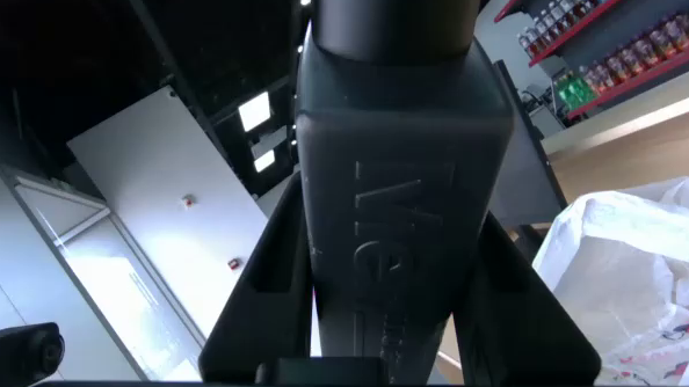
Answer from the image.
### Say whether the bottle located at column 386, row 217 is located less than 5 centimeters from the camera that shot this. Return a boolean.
false

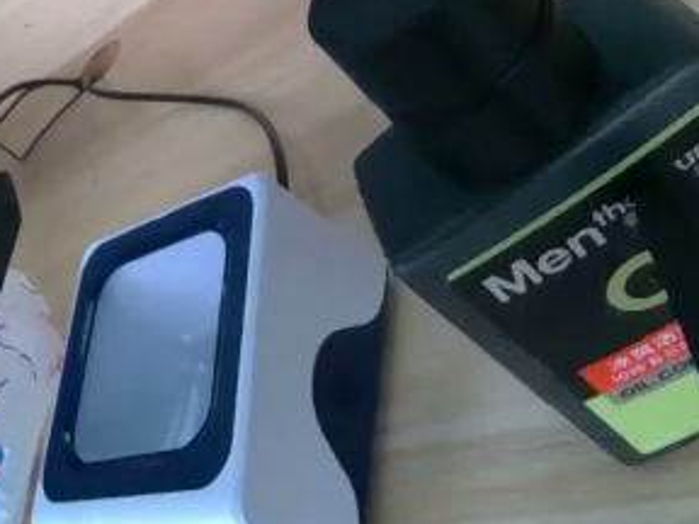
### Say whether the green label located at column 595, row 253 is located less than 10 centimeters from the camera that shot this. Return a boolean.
false

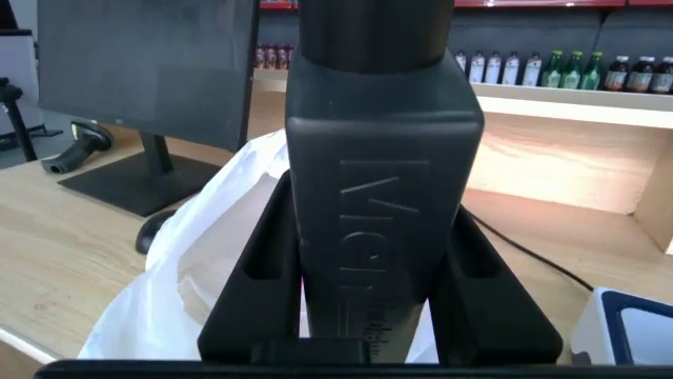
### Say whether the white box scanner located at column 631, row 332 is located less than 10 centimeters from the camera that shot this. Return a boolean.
false

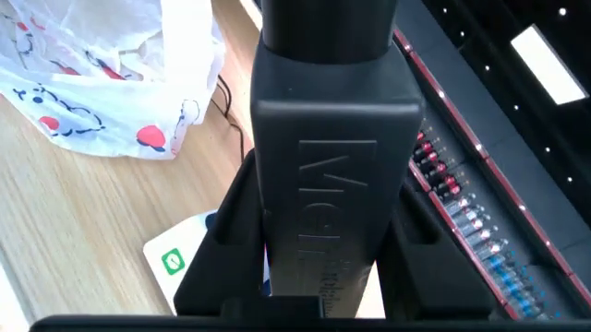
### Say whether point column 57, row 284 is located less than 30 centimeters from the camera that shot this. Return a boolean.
true

